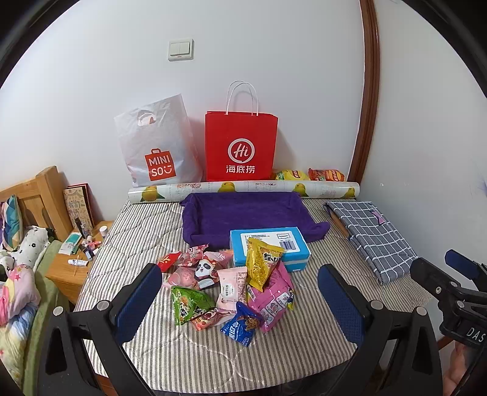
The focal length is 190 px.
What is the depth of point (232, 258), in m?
0.362
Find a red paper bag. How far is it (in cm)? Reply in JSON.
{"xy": [241, 146], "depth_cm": 56.3}
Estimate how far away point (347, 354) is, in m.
0.215
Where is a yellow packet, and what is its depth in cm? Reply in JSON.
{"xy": [262, 261], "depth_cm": 30.2}
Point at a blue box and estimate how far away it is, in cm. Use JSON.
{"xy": [300, 249], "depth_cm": 36.1}
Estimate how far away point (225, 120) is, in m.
0.510
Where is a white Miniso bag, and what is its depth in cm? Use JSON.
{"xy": [158, 146], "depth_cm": 49.1}
